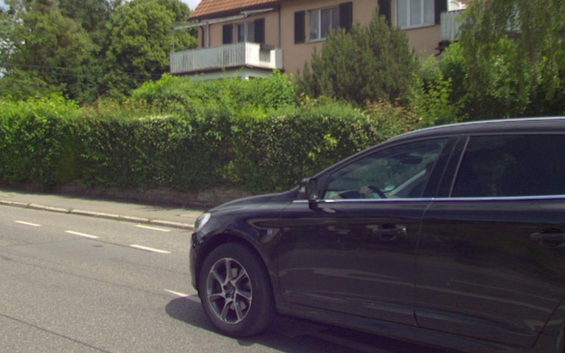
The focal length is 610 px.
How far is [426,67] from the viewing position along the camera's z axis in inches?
704

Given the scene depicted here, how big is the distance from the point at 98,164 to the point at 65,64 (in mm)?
51322

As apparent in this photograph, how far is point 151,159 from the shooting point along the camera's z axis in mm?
14496

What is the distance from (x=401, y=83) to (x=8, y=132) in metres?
11.8

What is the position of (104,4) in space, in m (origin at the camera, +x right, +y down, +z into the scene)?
(-22.15, -20.83, 72.78)

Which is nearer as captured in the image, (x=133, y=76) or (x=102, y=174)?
(x=102, y=174)

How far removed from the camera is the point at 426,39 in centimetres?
2183

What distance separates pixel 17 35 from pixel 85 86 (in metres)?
11.4

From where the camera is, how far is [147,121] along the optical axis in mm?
14345

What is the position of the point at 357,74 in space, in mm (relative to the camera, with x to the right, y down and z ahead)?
(1888, -2540, 15758)

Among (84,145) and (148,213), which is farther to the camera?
(84,145)

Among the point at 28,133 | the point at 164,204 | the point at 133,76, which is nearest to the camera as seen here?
the point at 164,204

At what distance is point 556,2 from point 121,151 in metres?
10.0

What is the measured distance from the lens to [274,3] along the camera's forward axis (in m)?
25.4

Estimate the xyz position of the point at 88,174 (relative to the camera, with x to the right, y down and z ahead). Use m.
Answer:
(-5.24, -0.03, 16.02)

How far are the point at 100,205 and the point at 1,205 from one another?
297 cm

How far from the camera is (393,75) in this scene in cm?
1560

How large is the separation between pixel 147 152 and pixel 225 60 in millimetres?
10176

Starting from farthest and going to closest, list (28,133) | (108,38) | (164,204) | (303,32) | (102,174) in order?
(108,38), (303,32), (28,133), (102,174), (164,204)

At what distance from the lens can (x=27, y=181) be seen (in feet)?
60.2

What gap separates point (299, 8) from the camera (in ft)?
81.2

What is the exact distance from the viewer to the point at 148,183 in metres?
14.8

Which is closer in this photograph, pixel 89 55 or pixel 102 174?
pixel 102 174
